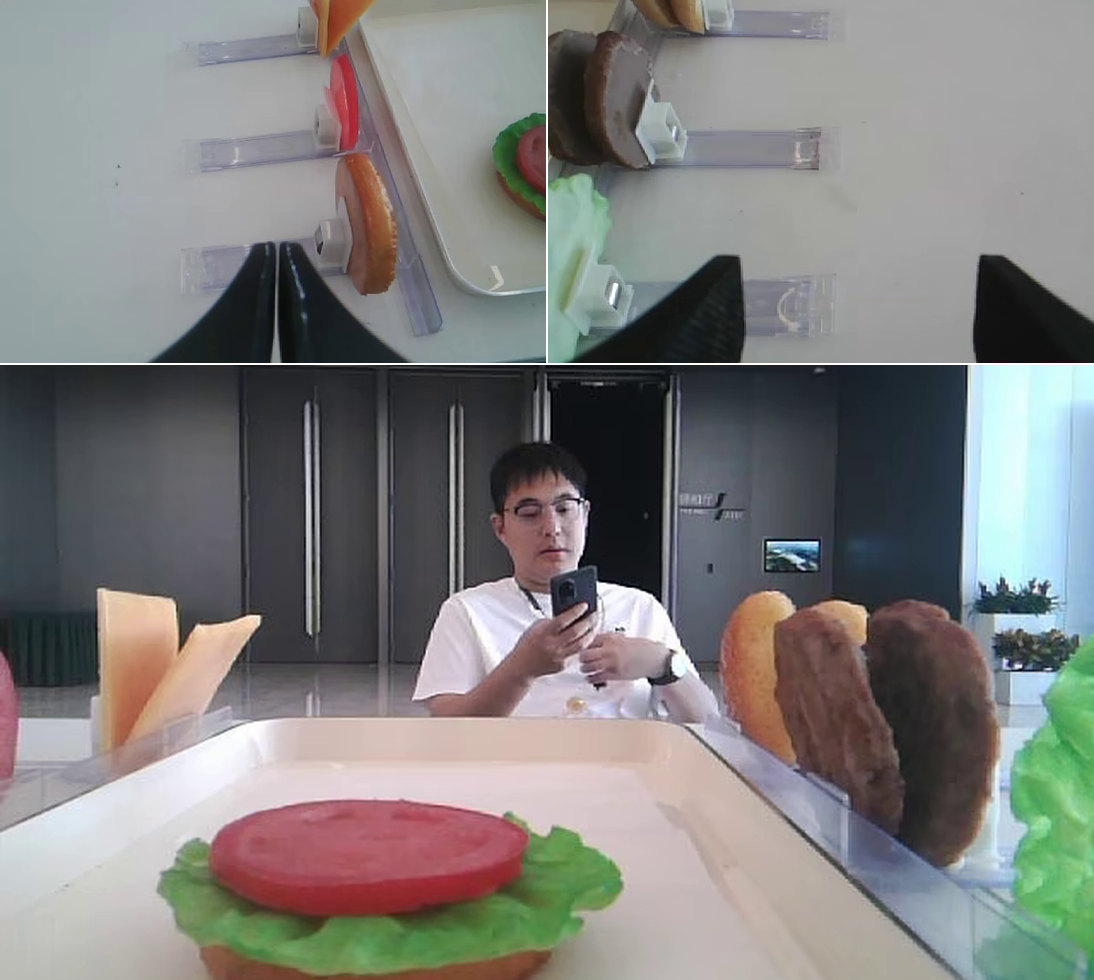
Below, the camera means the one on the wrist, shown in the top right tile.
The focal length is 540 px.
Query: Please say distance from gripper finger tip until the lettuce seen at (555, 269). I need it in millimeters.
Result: approx. 221 millimeters
